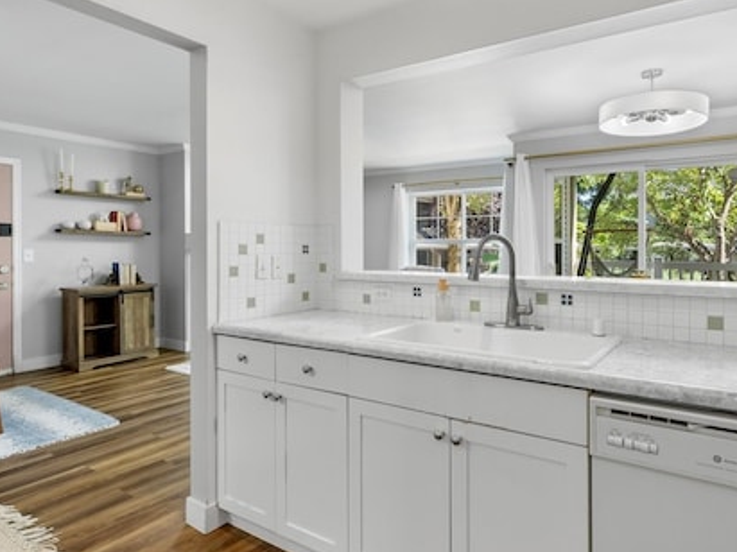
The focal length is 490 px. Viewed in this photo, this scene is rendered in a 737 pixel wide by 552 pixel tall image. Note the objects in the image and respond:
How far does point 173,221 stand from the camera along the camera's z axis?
6.14 meters

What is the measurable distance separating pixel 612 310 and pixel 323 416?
3.69ft

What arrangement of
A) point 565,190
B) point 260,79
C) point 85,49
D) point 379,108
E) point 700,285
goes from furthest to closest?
point 565,190, point 379,108, point 85,49, point 260,79, point 700,285

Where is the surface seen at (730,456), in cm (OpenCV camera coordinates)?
(80, 40, 102)

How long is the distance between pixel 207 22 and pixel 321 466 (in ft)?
6.03

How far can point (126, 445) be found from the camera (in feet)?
10.5

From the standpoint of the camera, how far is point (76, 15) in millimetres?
2617

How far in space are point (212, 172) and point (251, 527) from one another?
1.48 meters

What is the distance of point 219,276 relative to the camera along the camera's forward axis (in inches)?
86.1

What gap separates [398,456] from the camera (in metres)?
1.61

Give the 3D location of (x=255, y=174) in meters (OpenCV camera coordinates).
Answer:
(-0.51, -0.47, 2.32)

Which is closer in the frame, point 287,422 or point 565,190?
point 287,422

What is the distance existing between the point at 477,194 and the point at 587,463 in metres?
5.69

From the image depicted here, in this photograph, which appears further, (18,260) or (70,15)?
(18,260)

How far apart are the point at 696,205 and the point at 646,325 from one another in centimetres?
337

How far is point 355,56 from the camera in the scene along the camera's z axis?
2.40 m

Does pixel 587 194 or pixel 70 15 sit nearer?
pixel 70 15

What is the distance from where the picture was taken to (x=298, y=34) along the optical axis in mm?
2486

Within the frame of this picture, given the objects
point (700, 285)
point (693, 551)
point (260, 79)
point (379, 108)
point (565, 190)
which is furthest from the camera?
point (565, 190)

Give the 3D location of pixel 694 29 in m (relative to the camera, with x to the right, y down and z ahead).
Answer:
(1.77, -1.33, 2.40)

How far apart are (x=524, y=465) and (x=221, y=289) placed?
1.44 meters

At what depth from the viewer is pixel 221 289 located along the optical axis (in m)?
2.21

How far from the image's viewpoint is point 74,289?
17.2 ft
